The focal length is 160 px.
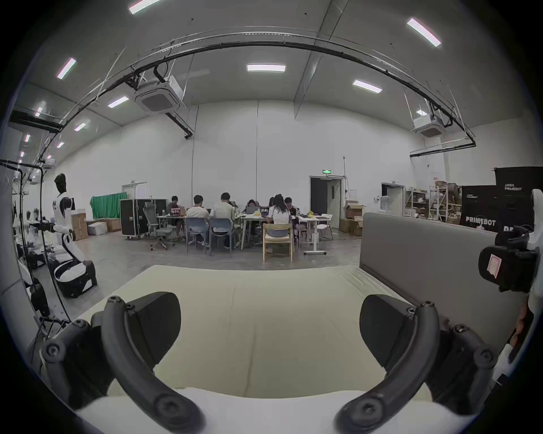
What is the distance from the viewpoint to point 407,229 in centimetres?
77.3

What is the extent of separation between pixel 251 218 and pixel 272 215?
2.422 feet

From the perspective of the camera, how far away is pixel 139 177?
536.7 cm

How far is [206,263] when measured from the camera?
8.740ft

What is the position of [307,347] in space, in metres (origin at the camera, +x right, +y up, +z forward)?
(0.148, -0.541, 0.512)

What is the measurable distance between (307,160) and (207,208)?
4268 mm

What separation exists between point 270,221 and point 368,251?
201.5 cm

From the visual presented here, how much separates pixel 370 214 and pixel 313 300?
88.3cm

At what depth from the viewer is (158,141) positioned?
531.2 cm

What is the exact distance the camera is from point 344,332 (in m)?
0.571

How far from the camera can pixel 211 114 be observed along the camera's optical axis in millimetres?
5412

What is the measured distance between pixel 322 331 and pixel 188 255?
3.113m

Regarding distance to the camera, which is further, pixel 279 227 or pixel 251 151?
pixel 251 151

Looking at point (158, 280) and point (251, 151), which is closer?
point (158, 280)

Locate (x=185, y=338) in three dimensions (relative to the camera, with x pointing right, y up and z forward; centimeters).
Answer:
(-38.6, -54.4, 51.6)

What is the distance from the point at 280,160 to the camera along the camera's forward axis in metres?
5.820

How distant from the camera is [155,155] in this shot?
5.364m

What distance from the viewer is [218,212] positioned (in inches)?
119.23

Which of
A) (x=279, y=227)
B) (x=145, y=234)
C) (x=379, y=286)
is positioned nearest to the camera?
(x=379, y=286)

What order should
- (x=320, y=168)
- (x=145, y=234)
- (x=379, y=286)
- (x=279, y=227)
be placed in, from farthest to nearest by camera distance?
(x=320, y=168) → (x=145, y=234) → (x=279, y=227) → (x=379, y=286)

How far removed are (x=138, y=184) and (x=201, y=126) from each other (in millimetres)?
3735

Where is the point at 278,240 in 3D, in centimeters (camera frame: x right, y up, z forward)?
(12.9, -41.4, 290.4)

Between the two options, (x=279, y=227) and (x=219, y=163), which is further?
(x=219, y=163)
